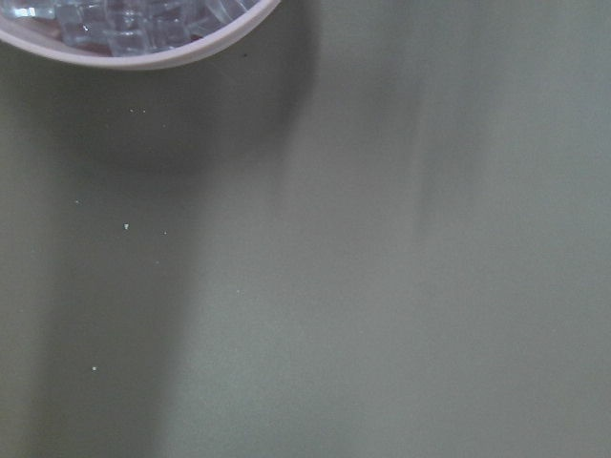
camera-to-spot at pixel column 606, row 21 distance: 11in
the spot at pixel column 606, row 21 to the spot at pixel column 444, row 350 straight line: 10in
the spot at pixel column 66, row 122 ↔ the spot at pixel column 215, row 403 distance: 8in
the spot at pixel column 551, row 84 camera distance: 11in
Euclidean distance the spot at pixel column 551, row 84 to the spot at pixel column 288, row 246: 8in
